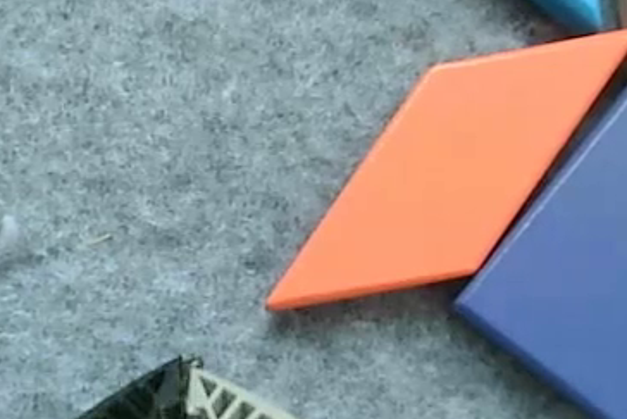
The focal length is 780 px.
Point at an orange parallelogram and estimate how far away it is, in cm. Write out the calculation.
Pixel: (455, 166)
Endpoints: (388, 124), (516, 215)
Span in pixels = √((516 − 388)² + (215 − 124)²) = 157 px
Real span ≈ 2.5 cm
Distance = focal length × real span ÷ span in pixels = 780 × 2.5 ÷ 157 = 12.4 cm
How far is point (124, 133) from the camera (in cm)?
14.2
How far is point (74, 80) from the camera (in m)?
0.144
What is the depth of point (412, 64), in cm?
13.7
